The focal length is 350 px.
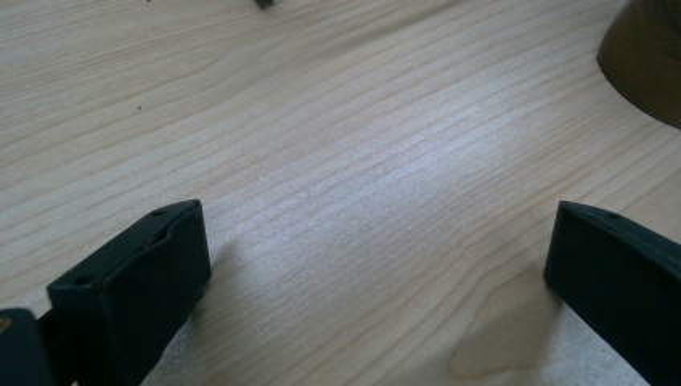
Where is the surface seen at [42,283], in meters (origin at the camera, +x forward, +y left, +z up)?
(0.096, 0.083, -0.025)

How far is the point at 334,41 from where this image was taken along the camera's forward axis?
139 mm

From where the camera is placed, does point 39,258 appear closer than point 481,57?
Yes

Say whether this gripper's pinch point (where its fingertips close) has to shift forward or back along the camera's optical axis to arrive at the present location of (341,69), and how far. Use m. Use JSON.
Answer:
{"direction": "forward", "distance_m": 0.018}

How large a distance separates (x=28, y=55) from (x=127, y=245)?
0.416 feet

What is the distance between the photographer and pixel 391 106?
0.12 meters

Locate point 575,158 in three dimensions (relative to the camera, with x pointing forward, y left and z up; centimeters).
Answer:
(11.4, -7.8, 1.2)

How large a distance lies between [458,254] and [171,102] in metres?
0.11

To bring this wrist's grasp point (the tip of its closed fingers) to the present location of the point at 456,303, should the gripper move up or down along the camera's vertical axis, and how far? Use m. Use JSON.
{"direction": "down", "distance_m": 0.022}

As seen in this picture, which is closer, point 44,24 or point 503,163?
point 503,163

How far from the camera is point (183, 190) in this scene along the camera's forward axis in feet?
0.36

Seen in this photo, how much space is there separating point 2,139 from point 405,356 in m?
0.15

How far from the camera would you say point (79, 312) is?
0.05 m

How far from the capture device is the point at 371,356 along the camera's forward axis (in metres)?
0.09

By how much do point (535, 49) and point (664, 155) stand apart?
58 millimetres

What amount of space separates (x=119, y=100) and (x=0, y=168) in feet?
0.14

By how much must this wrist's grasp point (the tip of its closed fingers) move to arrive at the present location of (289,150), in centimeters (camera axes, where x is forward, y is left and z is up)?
(0.2, 2.6, 2.2)

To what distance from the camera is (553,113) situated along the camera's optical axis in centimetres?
12.3

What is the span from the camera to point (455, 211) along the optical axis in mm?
106

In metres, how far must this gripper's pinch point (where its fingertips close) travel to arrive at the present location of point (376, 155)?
0.02

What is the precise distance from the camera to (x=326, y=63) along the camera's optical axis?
13.3 centimetres

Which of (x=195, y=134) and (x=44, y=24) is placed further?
(x=44, y=24)

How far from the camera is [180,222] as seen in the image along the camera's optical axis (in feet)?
0.24

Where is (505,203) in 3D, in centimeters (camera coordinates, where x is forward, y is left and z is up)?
(10.7, -5.1, -0.3)
